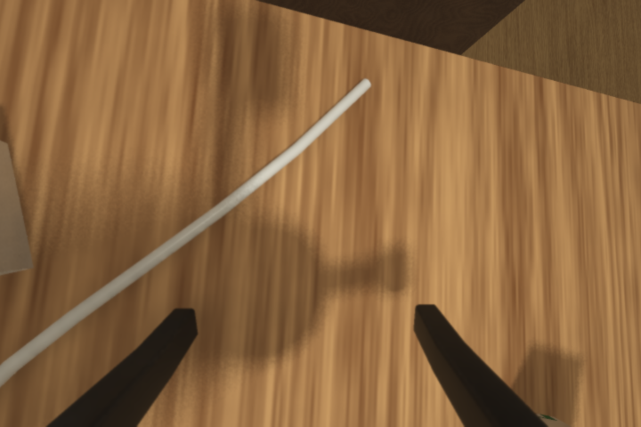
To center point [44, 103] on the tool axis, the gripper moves 11.1 cm left and 9.1 cm up.
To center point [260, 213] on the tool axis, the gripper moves 2.3 cm left and 4.1 cm up.
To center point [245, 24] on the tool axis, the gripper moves 3.2 cm left and 13.4 cm up.
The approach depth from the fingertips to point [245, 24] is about 6.3 cm.
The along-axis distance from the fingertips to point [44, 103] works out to 2.4 cm.
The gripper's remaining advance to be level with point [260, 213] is 3.0 cm.
